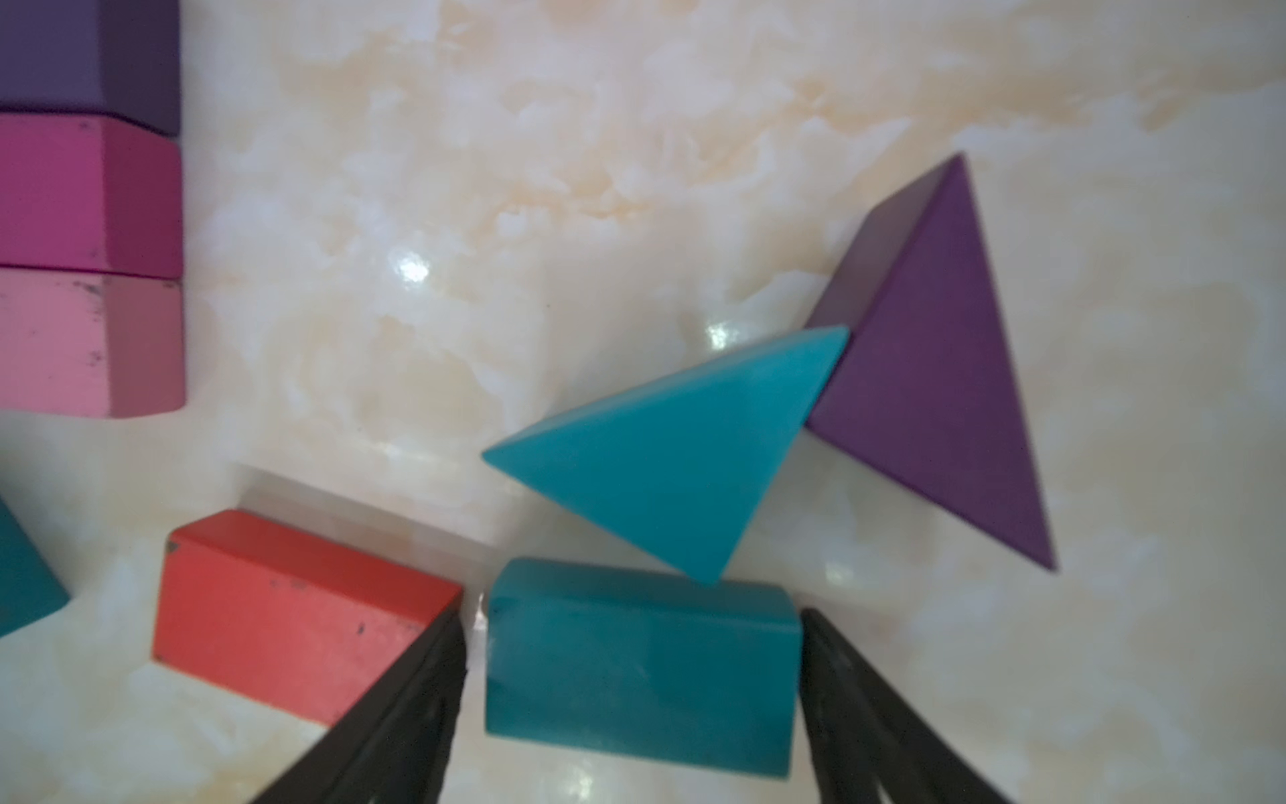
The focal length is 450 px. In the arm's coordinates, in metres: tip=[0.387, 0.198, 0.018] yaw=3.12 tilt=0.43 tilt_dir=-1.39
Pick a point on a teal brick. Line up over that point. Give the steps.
Teal brick: pixel (641, 669)
Going straight down, the gripper lands at: (631, 642)
Gap right in the picture ≈ 0.003 m
Gap up in the picture ≈ -0.001 m
Picture right, in the arm's axes = (cos(yaw), sin(yaw)) = (cos(3.12), sin(3.12)) = (-1.000, 0.022)
Picture up, in the arm's axes = (-sin(yaw), cos(yaw)) = (-0.022, -1.000)
Move = gap right · picture right + gap up · picture up = 0.003 · (-1.000, 0.022) + (-0.001) · (-0.022, -1.000) = (-0.003, 0.001) m
New position = tip + move = (0.387, 0.198) + (-0.003, 0.001) = (0.384, 0.199) m
Length of the move = √((-0.003)² + 0.001²) = 0.003 m
Lined up before the move (within 0.02 m)? 0.003 < 0.02, so yes
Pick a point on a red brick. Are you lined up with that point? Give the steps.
Red brick: pixel (293, 611)
Going straight down, the gripper lands at: (631, 642)
Gap right in the picture ≈ -0.069 m
Gap up in the picture ≈ 0.007 m
Picture right, in the arm's axes = (cos(yaw), sin(yaw)) = (cos(3.12), sin(3.12)) = (-1.000, 0.022)
Picture up, in the arm's axes = (-sin(yaw), cos(yaw)) = (-0.022, -1.000)
Move = gap right · picture right + gap up · picture up = -0.069 · (-1.000, 0.022) + 0.007 · (-0.022, -1.000) = (0.069, -0.009) m
New position = tip + move = (0.387, 0.198) + (0.069, -0.009) = (0.456, 0.189) m
Length of the move = √(0.069² + (-0.009)²) = 0.070 m
Lined up (within 0.02 m)? 0.070 ≥ 0.02, so no
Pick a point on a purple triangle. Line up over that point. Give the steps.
Purple triangle: pixel (934, 368)
Going straight down, the gripper lands at: (631, 642)
Gap right in the picture ≈ 0.046 m
Gap up in the picture ≈ 0.054 m
Picture right, in the arm's axes = (cos(yaw), sin(yaw)) = (cos(3.12), sin(3.12)) = (-1.000, 0.022)
Picture up, in the arm's axes = (-sin(yaw), cos(yaw)) = (-0.022, -1.000)
Move = gap right · picture right + gap up · picture up = 0.046 · (-1.000, 0.022) + 0.054 · (-0.022, -1.000) = (-0.047, -0.053) m
New position = tip + move = (0.387, 0.198) + (-0.047, -0.053) = (0.340, 0.145) m
Length of the move = √((-0.047)² + (-0.053)²) = 0.071 m
Lined up before the move (within 0.02 m)? 0.071 ≥ 0.02, so no
